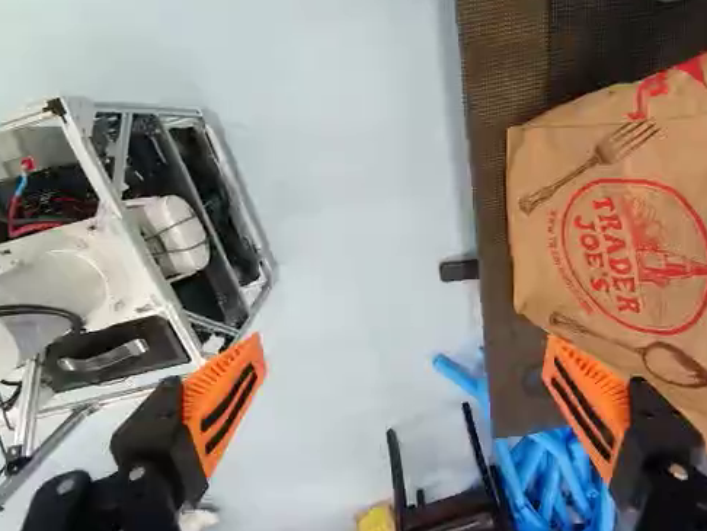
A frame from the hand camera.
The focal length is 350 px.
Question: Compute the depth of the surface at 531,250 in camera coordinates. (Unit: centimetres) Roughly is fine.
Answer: Around 48 centimetres

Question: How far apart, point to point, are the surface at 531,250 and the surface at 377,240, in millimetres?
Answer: Around 758 millimetres

